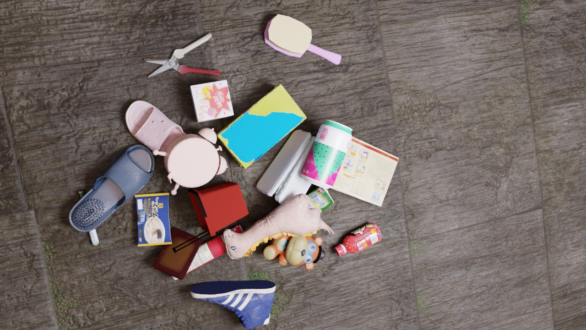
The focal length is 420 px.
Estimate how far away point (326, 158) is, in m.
1.04
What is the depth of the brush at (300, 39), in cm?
115.7
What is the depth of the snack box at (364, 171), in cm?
119.1
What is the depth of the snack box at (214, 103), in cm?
109.0
